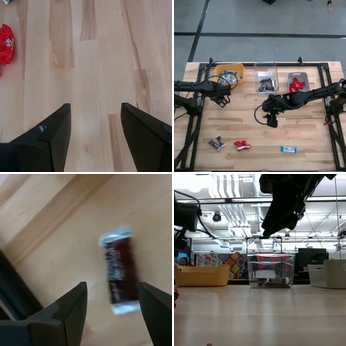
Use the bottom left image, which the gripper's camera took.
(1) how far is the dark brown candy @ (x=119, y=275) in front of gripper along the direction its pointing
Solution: Approx. 0.8 in
